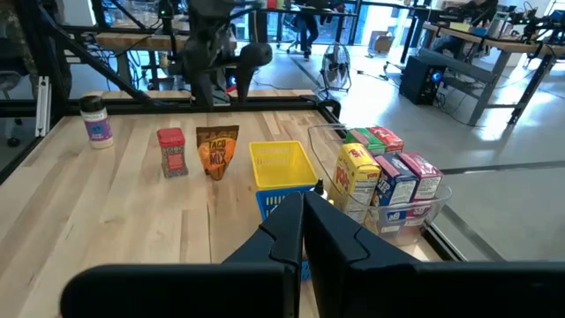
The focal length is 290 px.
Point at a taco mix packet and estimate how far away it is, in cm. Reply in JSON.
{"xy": [216, 138], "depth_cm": 54.5}
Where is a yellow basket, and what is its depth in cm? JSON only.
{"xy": [283, 170], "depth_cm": 62.8}
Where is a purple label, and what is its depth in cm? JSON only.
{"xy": [99, 131], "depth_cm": 62.1}
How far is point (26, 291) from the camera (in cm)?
36.1
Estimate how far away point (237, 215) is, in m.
0.507
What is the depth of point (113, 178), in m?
0.558
